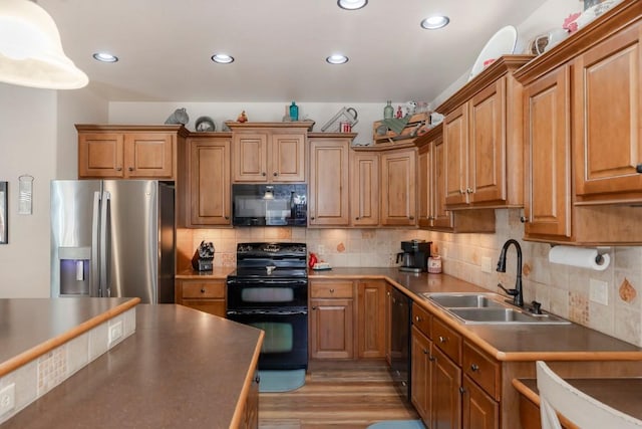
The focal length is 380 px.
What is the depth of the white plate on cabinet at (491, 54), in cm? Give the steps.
Edge pixels: (514, 26), (468, 79)
Real size ≈ 42.4 cm
Size in the image = √((514 − 468)² + (79 − 26)²) = 70 px
Depth = focal length × real size ÷ size in the image = 380 × 42.4 ÷ 70 = 230.2 cm
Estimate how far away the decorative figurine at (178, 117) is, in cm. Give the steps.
Edge pixels: (164, 121), (188, 121)
Real size ≈ 24.0 cm
Size in the image = 188 − 164 = 24 px
Depth = focal length × real size ÷ size in the image = 380 × 24.0 ÷ 24 = 380.0 cm
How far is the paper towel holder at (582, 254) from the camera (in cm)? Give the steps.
Edge pixels: (548, 254), (604, 259)
Real size ≈ 24.2 cm
Size in the image = √((604 − 548)² + (259 − 254)²) = 56 px
Depth = focal length × real size ÷ size in the image = 380 × 24.2 ÷ 56 = 164.2 cm
